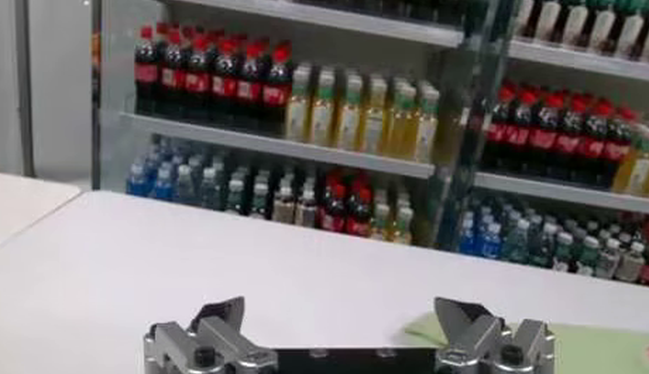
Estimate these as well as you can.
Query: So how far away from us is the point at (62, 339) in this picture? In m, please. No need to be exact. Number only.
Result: 0.36
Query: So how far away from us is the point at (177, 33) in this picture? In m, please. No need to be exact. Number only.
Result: 1.28
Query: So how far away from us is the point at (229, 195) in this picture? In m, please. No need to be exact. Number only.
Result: 1.36
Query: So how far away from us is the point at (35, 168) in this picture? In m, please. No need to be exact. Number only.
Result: 2.00
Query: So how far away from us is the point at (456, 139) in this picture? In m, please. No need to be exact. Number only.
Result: 1.21
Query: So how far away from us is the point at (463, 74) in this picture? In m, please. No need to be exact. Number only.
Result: 1.21
